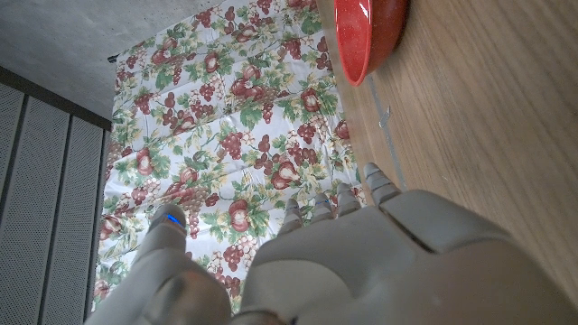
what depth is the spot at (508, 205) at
15.2 cm

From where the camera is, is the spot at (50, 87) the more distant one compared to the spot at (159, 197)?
yes

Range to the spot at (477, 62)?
15.5 cm

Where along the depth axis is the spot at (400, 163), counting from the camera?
32.0 cm

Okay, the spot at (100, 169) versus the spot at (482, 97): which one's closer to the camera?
the spot at (482, 97)

